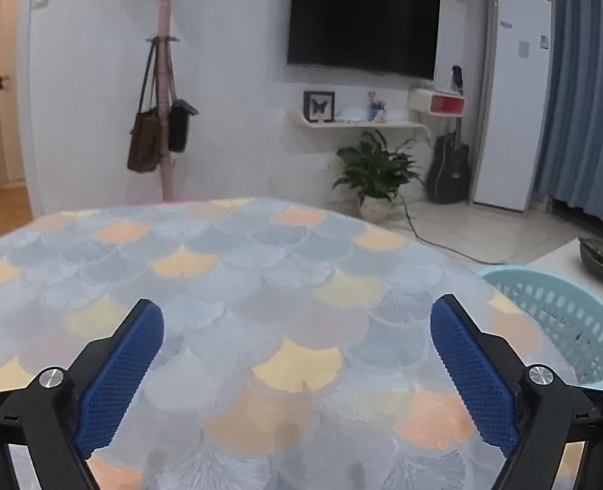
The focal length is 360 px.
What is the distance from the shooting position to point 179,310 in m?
0.256

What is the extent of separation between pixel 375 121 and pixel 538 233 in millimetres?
1406

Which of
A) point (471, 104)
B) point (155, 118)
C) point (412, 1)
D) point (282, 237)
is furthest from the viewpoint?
point (471, 104)

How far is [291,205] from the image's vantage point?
42.1 centimetres

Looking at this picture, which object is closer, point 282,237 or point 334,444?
point 334,444

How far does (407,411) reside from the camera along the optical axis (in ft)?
0.624

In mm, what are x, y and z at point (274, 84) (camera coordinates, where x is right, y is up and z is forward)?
(-140, 813, 1711)

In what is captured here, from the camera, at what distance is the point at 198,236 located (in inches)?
13.71

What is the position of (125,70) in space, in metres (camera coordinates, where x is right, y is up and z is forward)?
(-0.798, 0.768, 1.350)

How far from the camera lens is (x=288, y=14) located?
1.564 metres

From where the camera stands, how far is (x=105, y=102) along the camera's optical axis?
1374mm

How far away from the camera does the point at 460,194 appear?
256.3 cm

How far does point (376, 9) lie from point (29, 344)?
6.950 ft

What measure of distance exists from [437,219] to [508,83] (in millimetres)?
1114

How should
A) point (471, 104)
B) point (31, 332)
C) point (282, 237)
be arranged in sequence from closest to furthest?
point (31, 332) → point (282, 237) → point (471, 104)

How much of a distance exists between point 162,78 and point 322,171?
109.0 centimetres

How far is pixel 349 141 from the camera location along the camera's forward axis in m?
2.065

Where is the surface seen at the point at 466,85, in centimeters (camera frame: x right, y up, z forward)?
(124.9, 116.7, 232.0)

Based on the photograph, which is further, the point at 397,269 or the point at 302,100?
the point at 302,100

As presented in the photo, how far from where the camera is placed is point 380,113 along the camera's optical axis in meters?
2.065

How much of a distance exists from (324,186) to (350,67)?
2.339 ft

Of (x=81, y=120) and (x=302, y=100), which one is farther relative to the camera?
(x=302, y=100)

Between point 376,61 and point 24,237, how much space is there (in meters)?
1.987
